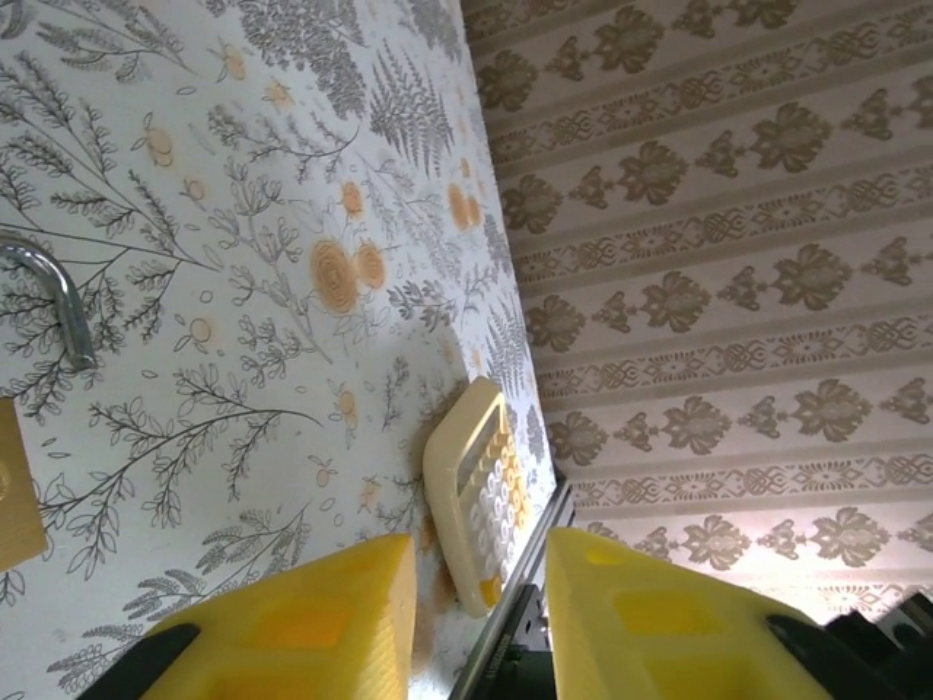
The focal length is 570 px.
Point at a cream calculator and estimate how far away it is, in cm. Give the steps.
Position in the image: (474, 484)
Opposite edges: (455, 404), (500, 596)
Size in pixels = √((500 - 455)² + (596 - 404)²) = 197 px
Actual size ≈ 12.9 cm
Depth = focal length × actual size / size in pixels = 570 × 12.9 / 197 = 37.3 cm
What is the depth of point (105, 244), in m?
0.178
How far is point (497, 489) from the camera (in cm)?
39.6
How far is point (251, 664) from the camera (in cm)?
5.9
